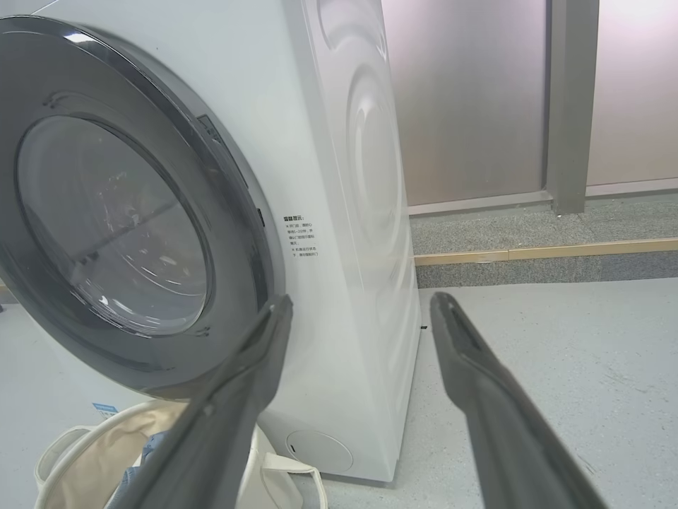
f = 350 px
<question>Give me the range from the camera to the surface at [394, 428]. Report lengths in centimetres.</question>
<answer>It's about 55.1cm away.</answer>
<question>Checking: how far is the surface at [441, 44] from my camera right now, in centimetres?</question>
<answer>Estimated at 102.9cm.</answer>
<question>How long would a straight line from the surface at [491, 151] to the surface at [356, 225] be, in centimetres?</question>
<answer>91.9cm</answer>
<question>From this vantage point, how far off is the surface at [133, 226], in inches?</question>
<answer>19.4in from the camera.</answer>
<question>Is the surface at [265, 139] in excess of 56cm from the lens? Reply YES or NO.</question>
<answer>NO.</answer>
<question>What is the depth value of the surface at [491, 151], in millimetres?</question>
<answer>It's about 1136mm away.</answer>
